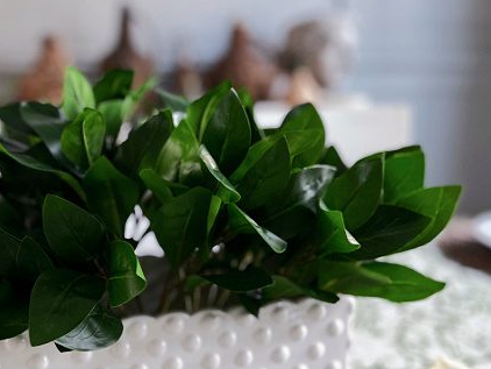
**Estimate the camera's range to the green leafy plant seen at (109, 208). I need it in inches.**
26.6 inches

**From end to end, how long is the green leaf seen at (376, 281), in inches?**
3.3 inches

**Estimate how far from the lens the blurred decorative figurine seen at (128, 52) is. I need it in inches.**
97.6 inches

